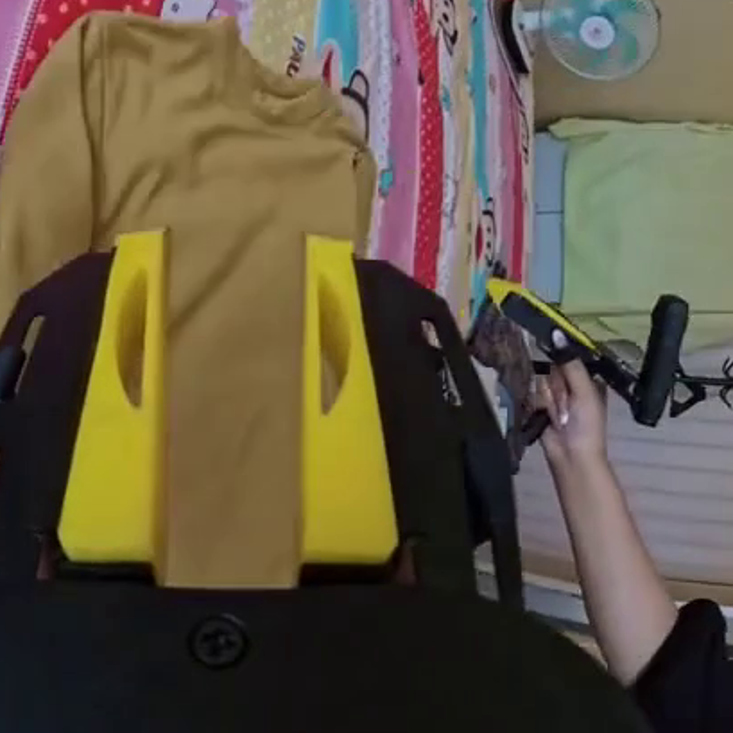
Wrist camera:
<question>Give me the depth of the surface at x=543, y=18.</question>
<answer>111.8 cm</answer>
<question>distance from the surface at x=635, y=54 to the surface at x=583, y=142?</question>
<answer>89.6 cm</answer>
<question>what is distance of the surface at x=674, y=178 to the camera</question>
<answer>181.0 cm</answer>
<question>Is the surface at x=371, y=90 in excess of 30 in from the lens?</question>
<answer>No</answer>
